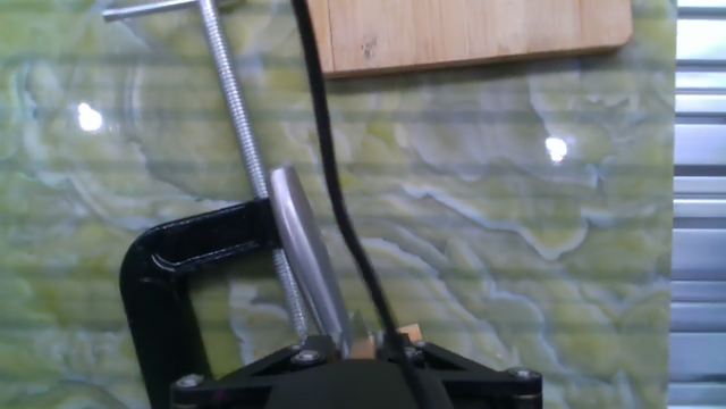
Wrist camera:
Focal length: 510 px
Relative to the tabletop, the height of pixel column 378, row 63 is 1.5 centimetres.
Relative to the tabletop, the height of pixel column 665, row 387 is 0.0 centimetres.
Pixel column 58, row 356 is 0.0 centimetres above the tabletop.
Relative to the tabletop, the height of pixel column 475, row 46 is 1.6 centimetres.
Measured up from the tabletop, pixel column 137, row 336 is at 1.6 centimetres.
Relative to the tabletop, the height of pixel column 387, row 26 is 1.6 centimetres.
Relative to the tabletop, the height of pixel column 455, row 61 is 1.6 centimetres.
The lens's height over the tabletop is 38.7 centimetres.
